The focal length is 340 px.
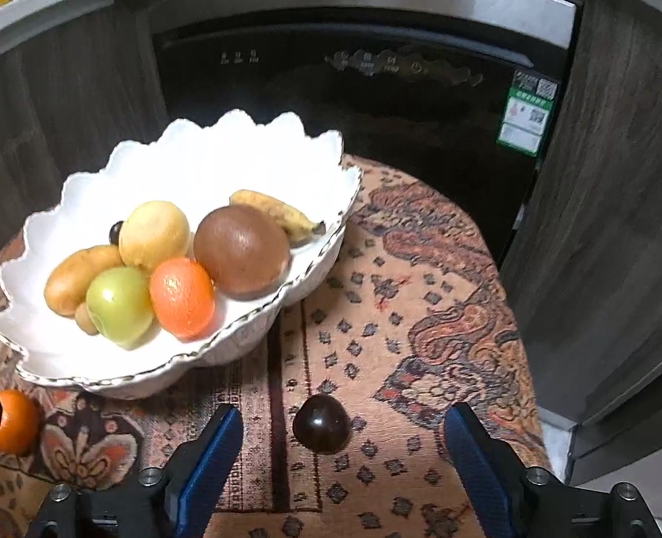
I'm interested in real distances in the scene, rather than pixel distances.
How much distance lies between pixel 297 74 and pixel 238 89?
0.11 m

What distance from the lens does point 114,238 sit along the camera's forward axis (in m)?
0.25

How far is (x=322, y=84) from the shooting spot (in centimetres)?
37.3

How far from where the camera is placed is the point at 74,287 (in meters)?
0.20

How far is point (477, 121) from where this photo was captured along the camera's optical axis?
0.31 m

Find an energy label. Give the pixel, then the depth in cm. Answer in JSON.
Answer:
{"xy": [529, 115], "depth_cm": 27.2}

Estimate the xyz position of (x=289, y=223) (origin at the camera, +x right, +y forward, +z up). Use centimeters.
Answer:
(-2.8, 22.5, 3.0)

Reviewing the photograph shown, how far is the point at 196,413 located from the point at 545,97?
385 millimetres

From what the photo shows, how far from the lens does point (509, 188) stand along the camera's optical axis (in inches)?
13.27

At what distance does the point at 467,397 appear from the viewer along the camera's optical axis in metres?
0.17

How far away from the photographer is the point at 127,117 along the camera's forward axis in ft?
1.65

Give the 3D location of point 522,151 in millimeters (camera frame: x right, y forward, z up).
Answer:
(196, 301, 129)

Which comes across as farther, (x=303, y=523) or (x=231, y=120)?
(x=231, y=120)

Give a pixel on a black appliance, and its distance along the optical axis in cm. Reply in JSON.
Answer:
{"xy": [353, 96], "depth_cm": 36.6}

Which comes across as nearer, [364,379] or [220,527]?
[220,527]

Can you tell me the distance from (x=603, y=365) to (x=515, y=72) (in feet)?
1.46

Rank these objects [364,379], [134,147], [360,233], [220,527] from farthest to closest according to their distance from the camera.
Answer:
1. [134,147]
2. [360,233]
3. [364,379]
4. [220,527]

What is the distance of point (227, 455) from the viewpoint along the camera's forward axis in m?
0.09

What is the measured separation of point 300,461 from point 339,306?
103 millimetres
